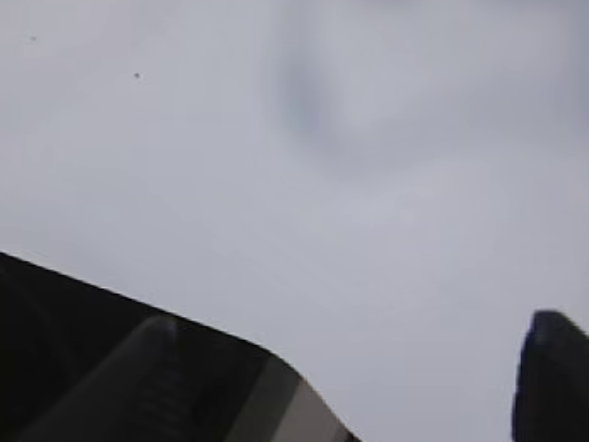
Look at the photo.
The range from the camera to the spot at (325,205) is 29.4cm.
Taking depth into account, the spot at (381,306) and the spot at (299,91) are 8.3cm apart.
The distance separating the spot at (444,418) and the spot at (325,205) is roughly 9.1cm.
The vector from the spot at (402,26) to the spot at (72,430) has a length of 20.7cm.
